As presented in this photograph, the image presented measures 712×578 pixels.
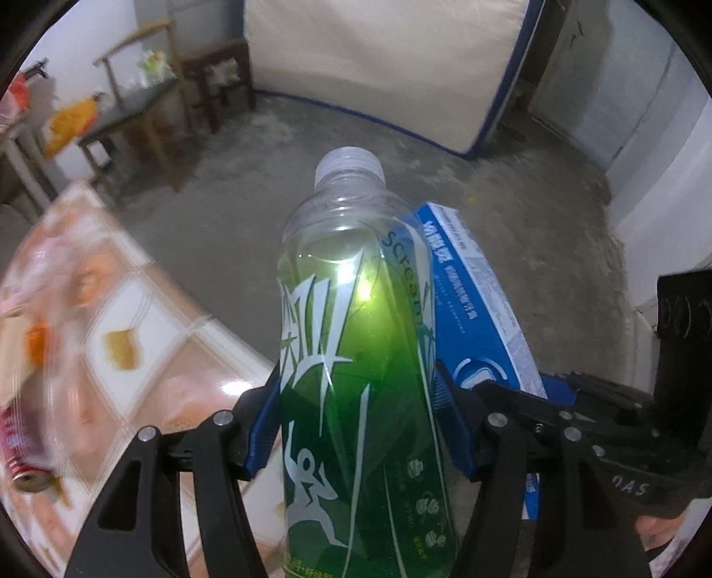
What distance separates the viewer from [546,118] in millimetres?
1424

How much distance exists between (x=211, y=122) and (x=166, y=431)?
55.43 inches

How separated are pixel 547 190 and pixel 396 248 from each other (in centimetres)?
141.8

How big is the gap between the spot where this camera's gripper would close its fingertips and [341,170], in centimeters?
10.5

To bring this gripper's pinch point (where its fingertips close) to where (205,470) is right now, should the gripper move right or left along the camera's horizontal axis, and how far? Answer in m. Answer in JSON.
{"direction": "left", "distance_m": 0.036}

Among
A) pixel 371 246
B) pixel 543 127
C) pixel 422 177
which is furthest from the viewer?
pixel 543 127

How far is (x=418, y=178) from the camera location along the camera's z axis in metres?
0.936

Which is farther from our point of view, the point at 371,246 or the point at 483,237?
the point at 483,237

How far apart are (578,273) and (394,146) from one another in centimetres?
92.7

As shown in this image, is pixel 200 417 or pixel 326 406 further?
pixel 200 417

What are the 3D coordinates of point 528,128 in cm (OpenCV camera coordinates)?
(119.6, -119.1, 134.9)

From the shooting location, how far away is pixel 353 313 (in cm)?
8.7

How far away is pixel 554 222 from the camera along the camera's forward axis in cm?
93.4

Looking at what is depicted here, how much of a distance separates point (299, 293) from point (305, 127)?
1.257 meters

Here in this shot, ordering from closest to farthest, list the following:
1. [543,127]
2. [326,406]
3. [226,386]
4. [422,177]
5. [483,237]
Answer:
[326,406] → [226,386] → [483,237] → [422,177] → [543,127]

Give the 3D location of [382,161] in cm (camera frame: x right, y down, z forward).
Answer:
(10.3, -53.9, 96.7)

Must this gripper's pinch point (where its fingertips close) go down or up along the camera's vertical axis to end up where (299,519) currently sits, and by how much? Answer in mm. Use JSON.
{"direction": "down", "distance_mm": 33}

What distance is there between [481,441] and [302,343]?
6.4 centimetres

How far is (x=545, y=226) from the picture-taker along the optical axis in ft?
2.999

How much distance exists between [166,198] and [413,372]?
45.53 inches

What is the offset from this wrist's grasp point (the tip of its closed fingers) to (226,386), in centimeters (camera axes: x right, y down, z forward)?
(-8.6, 2.2, 3.1)

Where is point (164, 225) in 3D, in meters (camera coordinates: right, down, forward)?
(-0.687, -0.268, 0.782)

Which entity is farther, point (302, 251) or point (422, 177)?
point (422, 177)

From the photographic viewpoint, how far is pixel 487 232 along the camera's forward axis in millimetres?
852

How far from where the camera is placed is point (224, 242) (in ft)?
2.497

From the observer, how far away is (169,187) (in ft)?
2.845

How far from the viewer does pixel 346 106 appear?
110.5 cm
